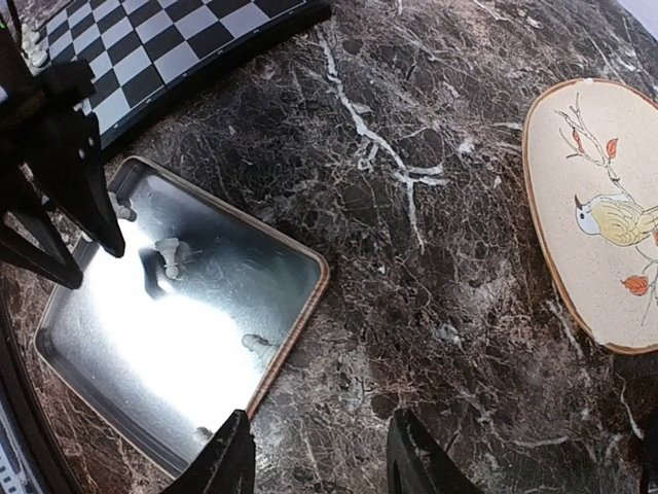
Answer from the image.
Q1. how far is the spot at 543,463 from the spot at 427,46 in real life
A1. 30.6cm

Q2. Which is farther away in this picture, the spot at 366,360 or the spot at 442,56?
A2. The spot at 442,56

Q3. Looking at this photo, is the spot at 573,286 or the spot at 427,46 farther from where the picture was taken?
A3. The spot at 427,46

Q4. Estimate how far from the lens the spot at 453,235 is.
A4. 20.2cm

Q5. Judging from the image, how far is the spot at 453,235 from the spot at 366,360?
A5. 9.1cm

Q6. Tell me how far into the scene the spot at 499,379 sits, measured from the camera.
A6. 18.2cm

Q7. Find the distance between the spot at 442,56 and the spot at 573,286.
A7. 18.6cm

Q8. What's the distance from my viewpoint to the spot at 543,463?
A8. 16.6cm

